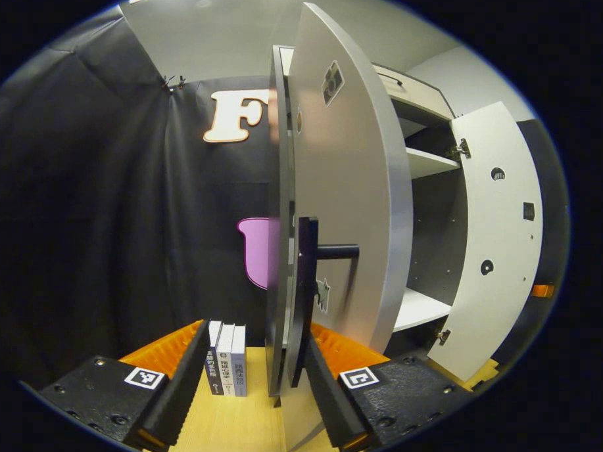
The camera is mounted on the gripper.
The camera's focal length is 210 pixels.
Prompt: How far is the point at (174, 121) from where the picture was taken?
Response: 644 millimeters

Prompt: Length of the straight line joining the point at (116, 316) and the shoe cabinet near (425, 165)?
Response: 941 millimeters

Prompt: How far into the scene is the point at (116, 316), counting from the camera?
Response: 326 millimeters

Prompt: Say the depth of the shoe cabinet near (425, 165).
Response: 495 millimeters

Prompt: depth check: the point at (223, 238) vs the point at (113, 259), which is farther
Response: The point at (223, 238)

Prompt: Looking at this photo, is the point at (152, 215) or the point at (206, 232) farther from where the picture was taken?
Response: The point at (206, 232)

